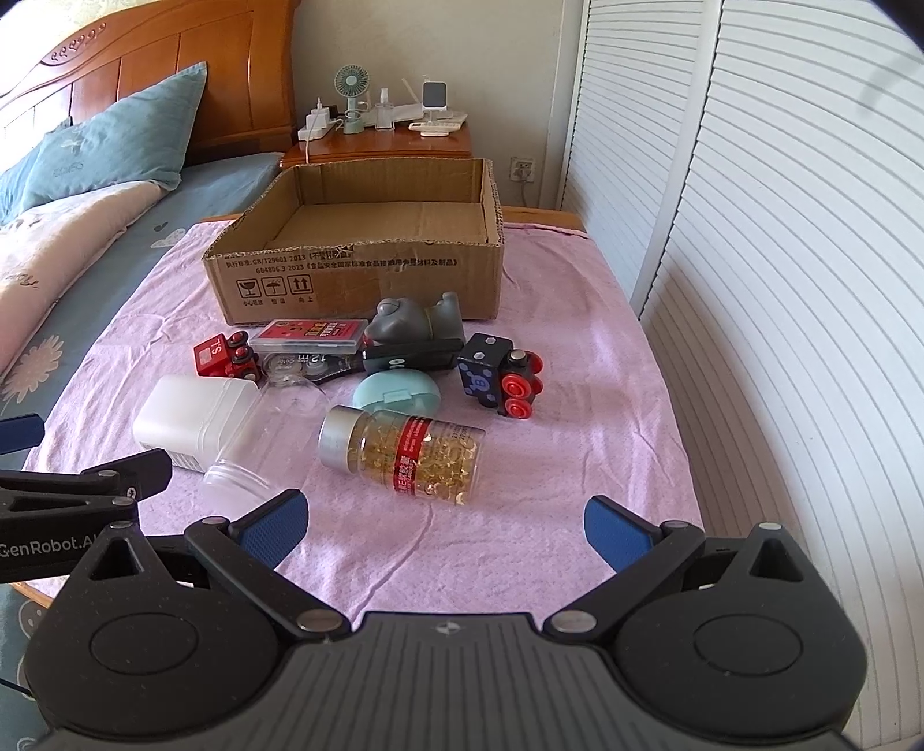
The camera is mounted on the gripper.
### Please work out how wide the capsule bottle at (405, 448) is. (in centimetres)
4.1 centimetres

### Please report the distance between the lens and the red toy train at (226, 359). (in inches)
11.7 inches

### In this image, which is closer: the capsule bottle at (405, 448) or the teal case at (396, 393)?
the capsule bottle

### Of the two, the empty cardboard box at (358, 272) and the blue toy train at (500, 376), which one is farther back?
the empty cardboard box

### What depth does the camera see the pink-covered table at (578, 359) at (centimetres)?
33.6 centimetres

